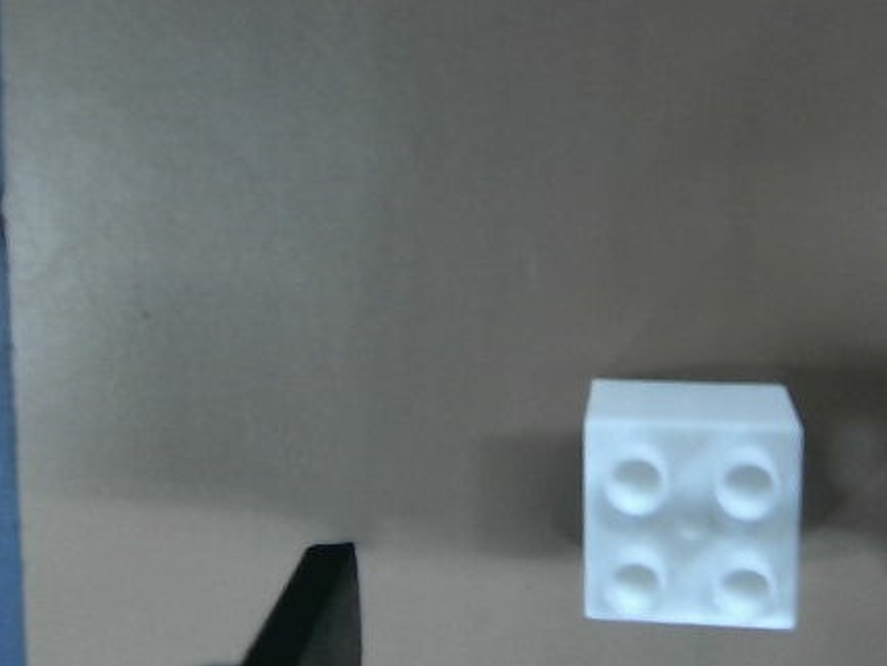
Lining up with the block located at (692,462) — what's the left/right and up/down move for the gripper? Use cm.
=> right by 0.4 centimetres, up by 2.3 centimetres
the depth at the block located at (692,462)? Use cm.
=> 14.1 centimetres
